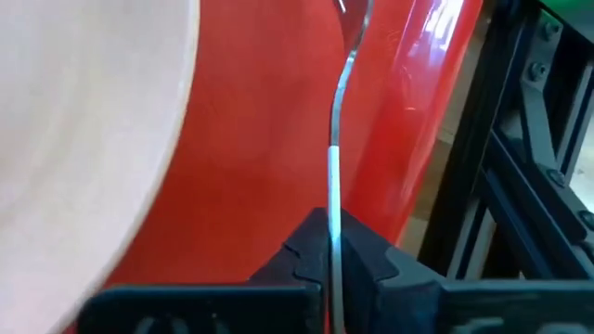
> Which sits in front relative to the camera, the tray located at (278,158) or the plate located at (83,121)?
plate
> What's the depth to the point at (538,68)? Report lengths in metres. Roughly is fine.
0.15
> depth from camera for the point at (535,147)
Report lengths in metres. Roughly is fine.
0.14
> which of the point at (314,171) and the point at (108,57) does the camera see from farther away
point at (314,171)
> Is the point at (391,169) less than 0.3 meters out from the lens? Return a boolean.
true
> Looking at this photo, what's the depth of the point at (325,64)? Report lengths in metres. Roughly is fine.
0.13
> What's the depth to the point at (281,93)? Report lengths in metres. Roughly is fine.
0.12
> What's the 3D distance the plate located at (83,121) to the tray located at (278,158)? Report lengths in metres. Roughly is fine.
0.07
